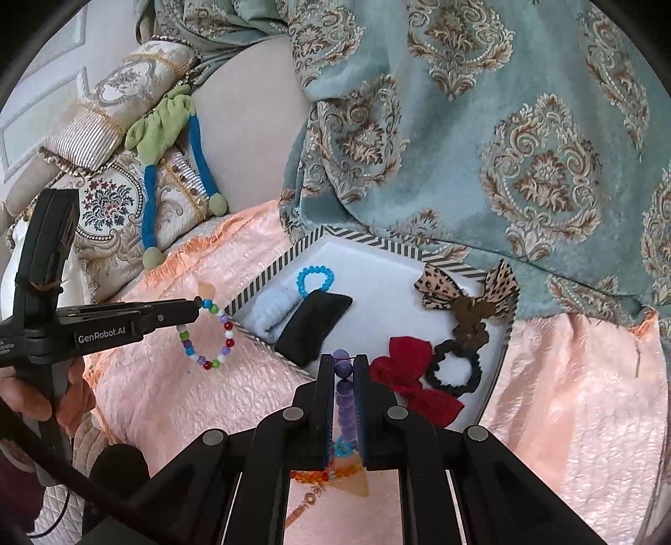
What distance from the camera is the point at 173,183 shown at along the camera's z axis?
0.63 m

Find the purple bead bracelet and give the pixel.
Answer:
(344,398)

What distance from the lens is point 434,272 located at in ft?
0.97

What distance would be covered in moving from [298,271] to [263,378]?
0.622 ft

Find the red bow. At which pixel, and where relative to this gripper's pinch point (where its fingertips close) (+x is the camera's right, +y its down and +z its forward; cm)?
(413, 377), offset (7.2, 4.1, 10.6)

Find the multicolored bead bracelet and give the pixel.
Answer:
(210,334)

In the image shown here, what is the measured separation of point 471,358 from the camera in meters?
0.25

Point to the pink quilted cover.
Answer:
(566,398)

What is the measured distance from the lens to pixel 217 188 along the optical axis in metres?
0.73

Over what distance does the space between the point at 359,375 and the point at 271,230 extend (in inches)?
19.24

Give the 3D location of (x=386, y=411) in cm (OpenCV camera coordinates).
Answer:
(1.6, 3.8, 8.0)

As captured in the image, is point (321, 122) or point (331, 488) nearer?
point (331, 488)

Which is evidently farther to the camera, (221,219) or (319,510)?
(221,219)

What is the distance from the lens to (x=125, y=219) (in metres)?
0.52

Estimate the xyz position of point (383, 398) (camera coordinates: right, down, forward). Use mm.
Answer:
(17, 37, 90)

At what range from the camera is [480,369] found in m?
0.23

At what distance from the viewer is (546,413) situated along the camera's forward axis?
6.69 inches

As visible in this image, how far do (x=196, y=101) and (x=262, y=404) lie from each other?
0.90m

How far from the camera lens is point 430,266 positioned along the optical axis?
0.976 feet

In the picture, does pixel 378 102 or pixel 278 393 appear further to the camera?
pixel 378 102

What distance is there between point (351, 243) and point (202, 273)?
0.30m
